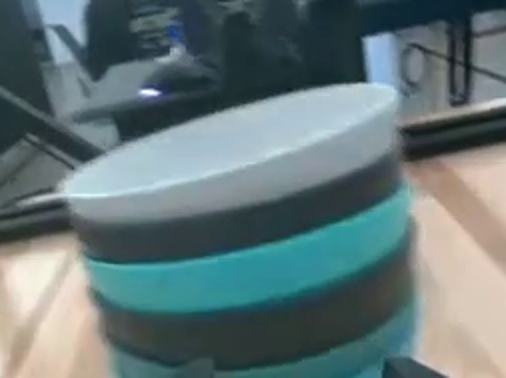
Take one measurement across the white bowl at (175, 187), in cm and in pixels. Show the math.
Actual size ≈ 13.2 cm
Opposite edges: (68, 202), (397, 116)
Size in the image = √((397 - 68)² + (202 - 116)²) = 340 px
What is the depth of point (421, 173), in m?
0.679
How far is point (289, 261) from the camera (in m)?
0.232
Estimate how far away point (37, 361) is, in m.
0.478
